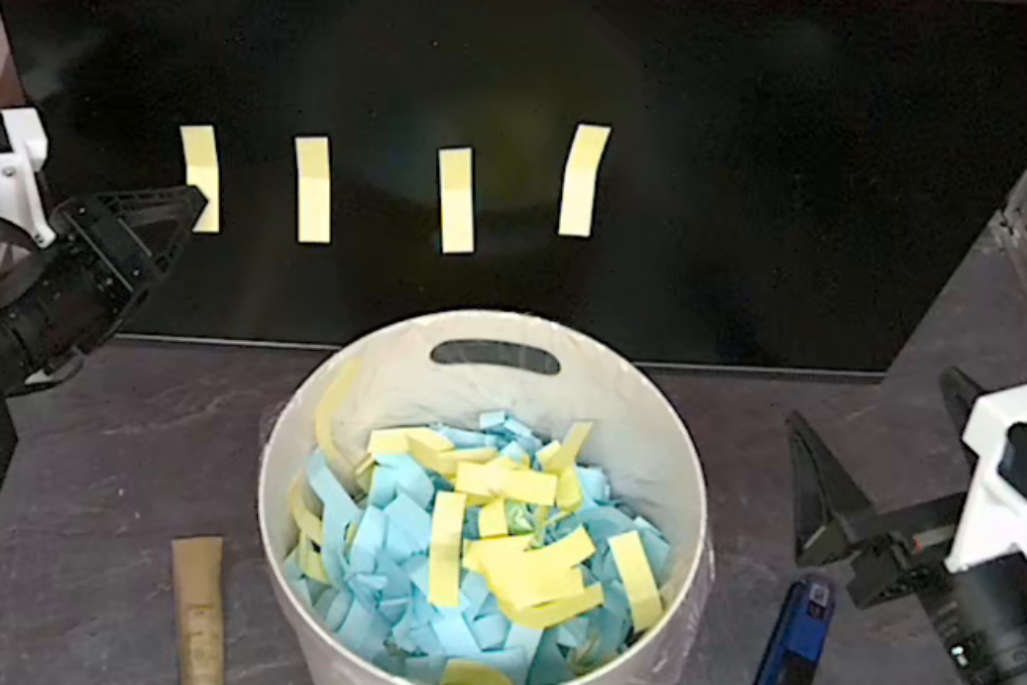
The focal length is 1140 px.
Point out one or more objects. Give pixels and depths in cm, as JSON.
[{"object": "black flat monitor", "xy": [748, 172], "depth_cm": 115.7}, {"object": "pile of discarded notes", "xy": [482, 553], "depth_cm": 70.1}]
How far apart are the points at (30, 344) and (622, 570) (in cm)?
38.5
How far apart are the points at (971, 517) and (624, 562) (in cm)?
24.3
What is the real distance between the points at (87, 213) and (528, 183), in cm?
26.6
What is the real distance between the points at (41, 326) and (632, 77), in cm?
51.2
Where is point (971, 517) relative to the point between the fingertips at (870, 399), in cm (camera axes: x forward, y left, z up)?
-10.1, -0.7, -4.5
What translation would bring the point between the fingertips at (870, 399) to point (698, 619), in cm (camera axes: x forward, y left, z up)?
2.0, 8.9, -12.7
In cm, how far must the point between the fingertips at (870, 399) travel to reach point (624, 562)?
19.0
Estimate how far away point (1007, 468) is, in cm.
50.7
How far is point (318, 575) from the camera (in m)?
0.75
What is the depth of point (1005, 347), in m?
1.12
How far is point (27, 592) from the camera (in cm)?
93.7
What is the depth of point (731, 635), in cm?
92.3
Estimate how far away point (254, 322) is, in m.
1.10
